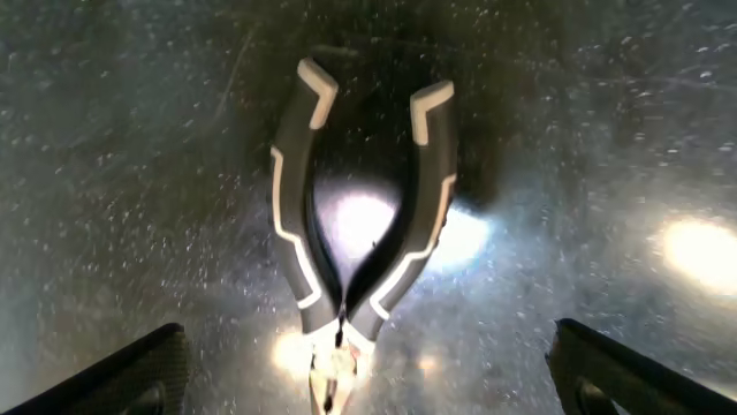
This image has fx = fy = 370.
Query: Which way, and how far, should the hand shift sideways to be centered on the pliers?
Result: Left by 0.010 m
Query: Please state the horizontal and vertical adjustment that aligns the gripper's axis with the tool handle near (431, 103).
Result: Right by 0.017 m / up by 0.055 m
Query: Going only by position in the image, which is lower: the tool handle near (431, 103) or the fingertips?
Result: The fingertips
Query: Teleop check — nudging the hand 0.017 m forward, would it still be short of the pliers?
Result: Yes
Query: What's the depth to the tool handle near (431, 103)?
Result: 0.102 m
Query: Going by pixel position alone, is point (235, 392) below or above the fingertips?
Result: Below
